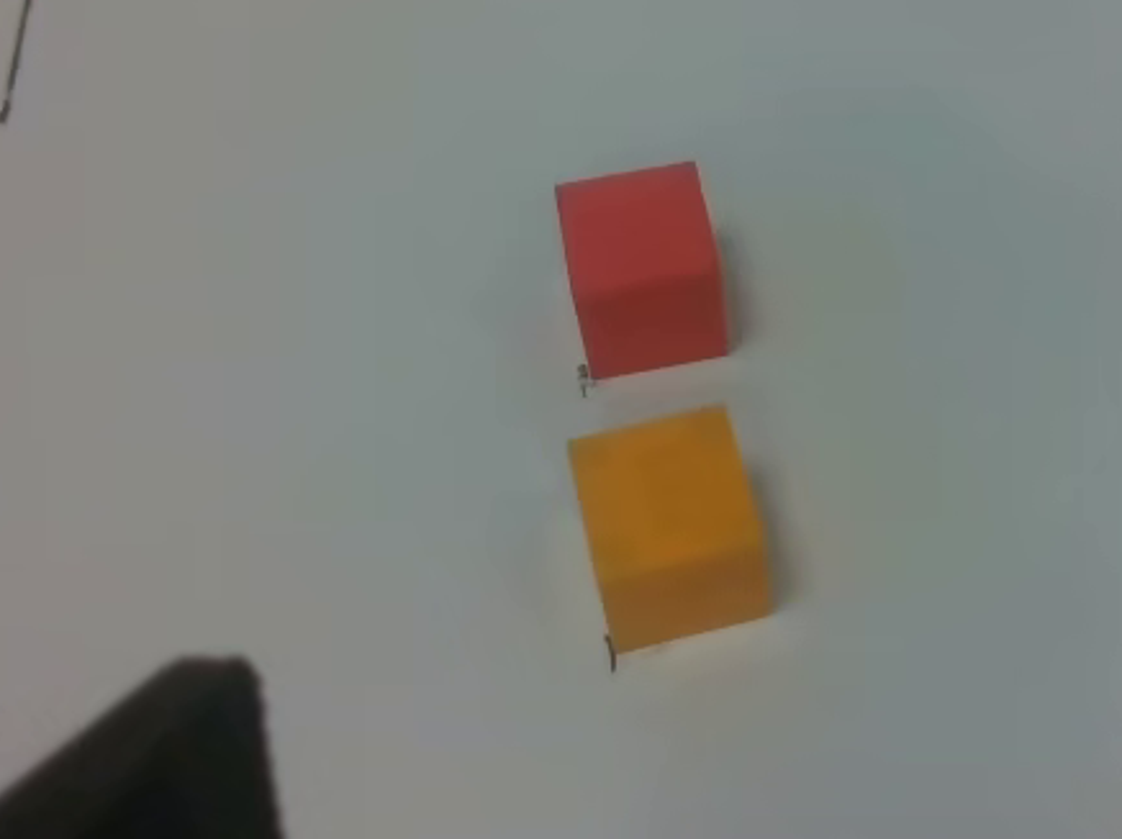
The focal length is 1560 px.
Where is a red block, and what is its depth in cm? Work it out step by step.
Position in the image: (643, 252)
Opposite edges: (626, 174), (662, 366)
Apparent span = sqrt((662 - 626)^2 + (366 - 174)^2) = 195 px
Real span: about 5.6 cm
Distance = focal length * real span / apparent span = 1560 * 5.6 / 195 = 44.8 cm
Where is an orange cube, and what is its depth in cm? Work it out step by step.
Position in the image: (671, 519)
Opposite edges: (648, 424), (699, 631)
Apparent span = sqrt((699 - 648)^2 + (631 - 424)^2) = 213 px
Real span: about 5.4 cm
Distance = focal length * real span / apparent span = 1560 * 5.4 / 213 = 39.5 cm
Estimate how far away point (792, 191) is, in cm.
49.8
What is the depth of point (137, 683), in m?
0.40
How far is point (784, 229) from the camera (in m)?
0.49
